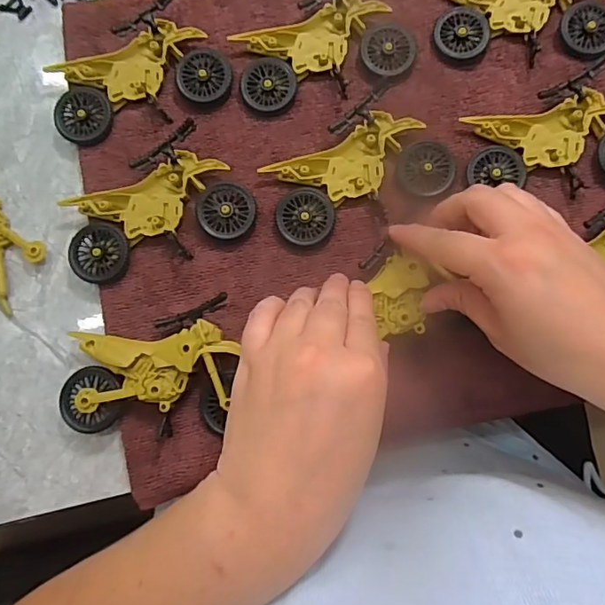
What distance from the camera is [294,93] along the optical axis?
0.33m

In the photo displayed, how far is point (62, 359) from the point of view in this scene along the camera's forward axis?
325 millimetres

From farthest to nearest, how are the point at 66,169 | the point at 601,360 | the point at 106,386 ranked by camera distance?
the point at 66,169 → the point at 106,386 → the point at 601,360

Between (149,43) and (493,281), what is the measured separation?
274mm

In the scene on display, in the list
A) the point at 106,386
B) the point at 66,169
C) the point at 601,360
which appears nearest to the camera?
the point at 601,360

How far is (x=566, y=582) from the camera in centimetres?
21.8

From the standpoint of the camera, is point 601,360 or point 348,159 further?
point 348,159

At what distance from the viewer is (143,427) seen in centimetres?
30.9

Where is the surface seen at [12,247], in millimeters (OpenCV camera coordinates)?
(-191, -37, 334)

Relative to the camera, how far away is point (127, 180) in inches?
13.19

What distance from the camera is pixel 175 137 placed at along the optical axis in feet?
1.04

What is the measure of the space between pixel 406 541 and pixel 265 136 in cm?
25.0

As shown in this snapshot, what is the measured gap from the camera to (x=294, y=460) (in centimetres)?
21.5

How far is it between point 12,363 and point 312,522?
22.3cm

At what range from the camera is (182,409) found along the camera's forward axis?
31.0cm

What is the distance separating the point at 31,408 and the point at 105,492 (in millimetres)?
70

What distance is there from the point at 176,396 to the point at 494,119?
26.5 centimetres

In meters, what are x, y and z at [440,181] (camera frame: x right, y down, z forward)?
(0.088, -0.078, 0.313)

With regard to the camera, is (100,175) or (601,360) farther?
(100,175)

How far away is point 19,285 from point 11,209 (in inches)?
2.04

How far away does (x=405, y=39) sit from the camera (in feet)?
1.06

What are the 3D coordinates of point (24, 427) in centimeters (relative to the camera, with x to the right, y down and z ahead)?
(-17.2, 7.6, 32.3)
